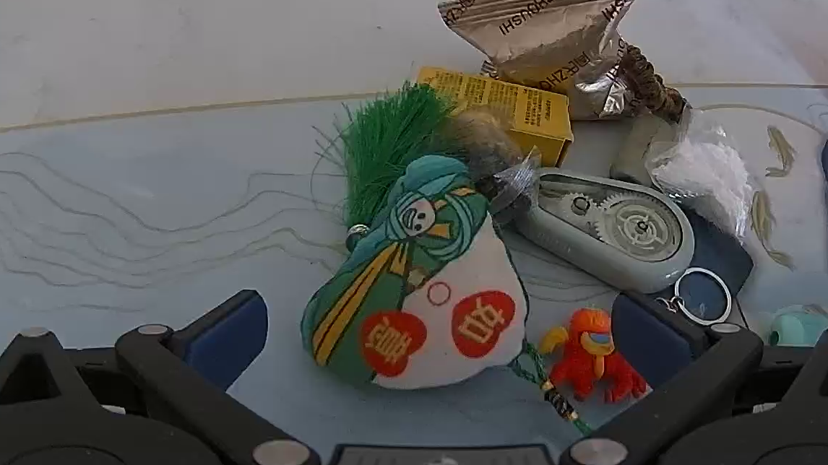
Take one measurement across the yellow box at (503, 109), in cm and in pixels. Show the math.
Real size ≈ 7.7 cm
Opposite edges: (417, 74), (573, 138)
Size in the image = √((573 − 417)² + (138 − 74)²) = 169 px
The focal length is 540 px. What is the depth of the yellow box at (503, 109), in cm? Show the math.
Depth = focal length × real size / size in the image = 540 × 7.7 / 169 = 24.6 cm
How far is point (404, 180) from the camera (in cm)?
17.4
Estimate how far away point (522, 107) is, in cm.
23.7
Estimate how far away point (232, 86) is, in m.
0.277
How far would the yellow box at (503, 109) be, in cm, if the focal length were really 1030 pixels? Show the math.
Depth = focal length × real size / size in the image = 1030 × 7.7 / 169 = 46.9 cm
